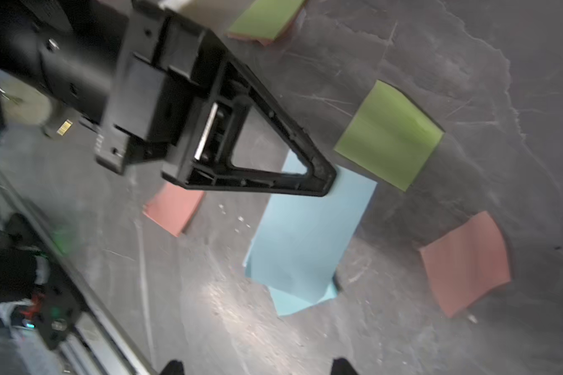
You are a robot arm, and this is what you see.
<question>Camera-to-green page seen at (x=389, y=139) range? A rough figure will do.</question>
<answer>0.26 m</answer>
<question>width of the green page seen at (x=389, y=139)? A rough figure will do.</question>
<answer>0.07 m</answer>
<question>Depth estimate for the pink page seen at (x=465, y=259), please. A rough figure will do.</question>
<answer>0.22 m</answer>
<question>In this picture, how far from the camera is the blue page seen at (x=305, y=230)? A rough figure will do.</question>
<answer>0.16 m</answer>
